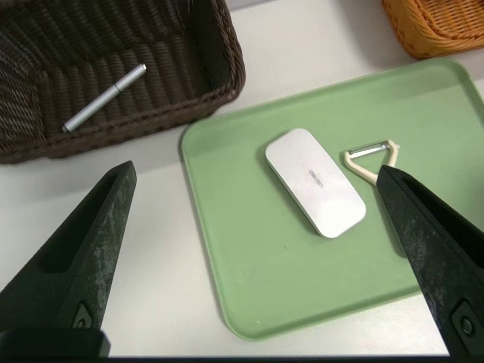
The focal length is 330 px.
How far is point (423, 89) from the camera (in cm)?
42.6
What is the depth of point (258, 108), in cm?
42.5
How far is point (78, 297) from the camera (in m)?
0.074
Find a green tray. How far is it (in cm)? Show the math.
Pixel: (261, 282)
Opposite edges: (334, 84), (395, 300)
Apparent size = sqrt((395 - 334)^2 + (300 - 84)^2) = 224 px
True size: about 27.4 cm
Distance from the camera = focal length * true size / apparent size = 330 * 27.4 / 224 = 40.4 cm
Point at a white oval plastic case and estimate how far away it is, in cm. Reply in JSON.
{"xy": [316, 182], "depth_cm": 36.7}
